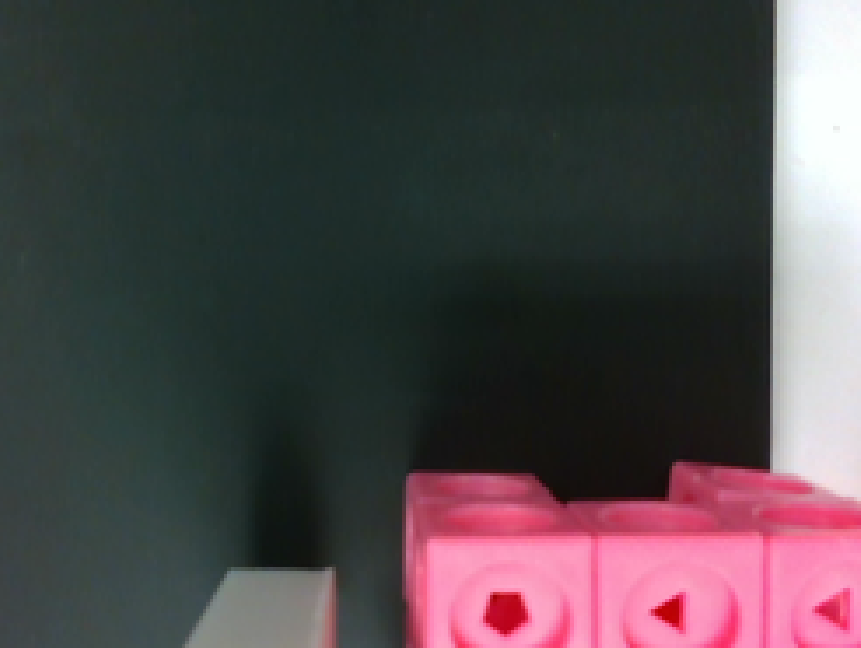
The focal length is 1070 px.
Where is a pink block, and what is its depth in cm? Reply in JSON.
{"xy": [677, 579], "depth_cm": 12.5}
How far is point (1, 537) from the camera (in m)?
0.161
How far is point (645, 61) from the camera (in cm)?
16.0
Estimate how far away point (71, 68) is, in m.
0.157
